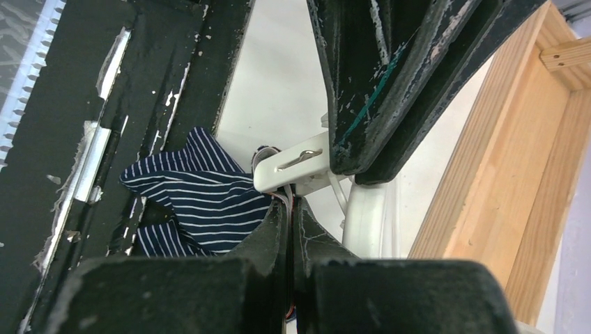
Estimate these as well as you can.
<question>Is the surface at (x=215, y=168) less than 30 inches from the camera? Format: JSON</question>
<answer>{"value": true}</answer>
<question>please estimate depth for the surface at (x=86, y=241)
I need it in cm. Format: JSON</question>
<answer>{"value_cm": 27.0}</answer>
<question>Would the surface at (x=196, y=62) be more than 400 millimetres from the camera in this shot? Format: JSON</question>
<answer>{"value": false}</answer>
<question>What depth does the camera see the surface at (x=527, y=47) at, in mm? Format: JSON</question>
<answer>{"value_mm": 482}</answer>
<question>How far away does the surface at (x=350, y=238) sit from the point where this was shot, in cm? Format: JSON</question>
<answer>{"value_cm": 10.4}</answer>
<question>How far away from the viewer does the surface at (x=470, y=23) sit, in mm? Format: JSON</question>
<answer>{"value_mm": 83}</answer>
